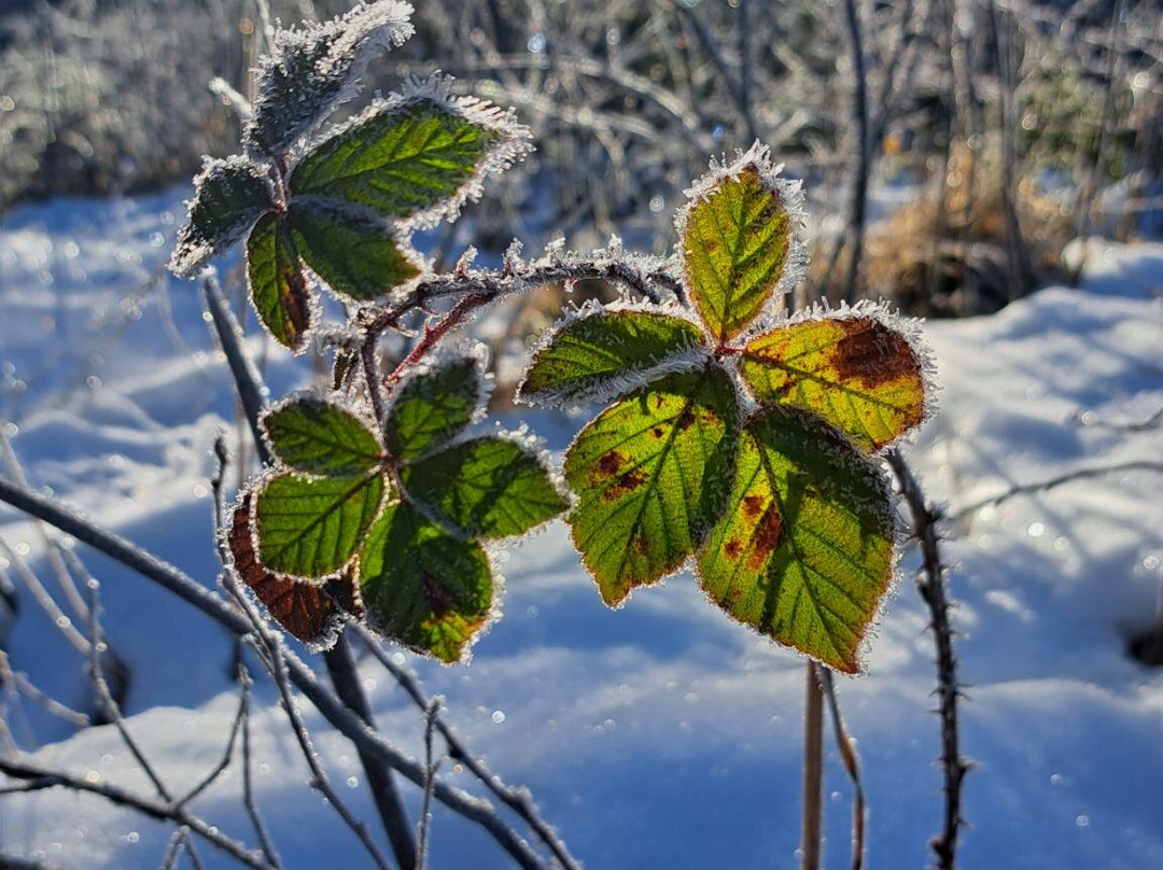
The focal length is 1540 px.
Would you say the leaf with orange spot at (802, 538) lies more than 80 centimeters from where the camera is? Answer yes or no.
no
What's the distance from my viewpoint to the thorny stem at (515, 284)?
The depth of the thorny stem at (515, 284) is 38.2 centimeters.
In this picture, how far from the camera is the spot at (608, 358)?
In camera coordinates, the spot at (608, 358) has a depth of 38.5 centimeters.
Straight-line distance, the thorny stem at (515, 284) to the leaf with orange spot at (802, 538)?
The 3D distance between the thorny stem at (515, 284) and the leaf with orange spot at (802, 538) comes to 9.8 centimeters.
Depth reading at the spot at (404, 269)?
The spot at (404, 269) appears at a camera distance of 36.4 centimeters.
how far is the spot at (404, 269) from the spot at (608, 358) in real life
distance from the spot at (608, 358) to the spot at (404, 269) is roughly 5.7 centimeters
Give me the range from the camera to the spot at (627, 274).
In this image, the depth of the spot at (627, 274) is roughly 40.2 centimeters.
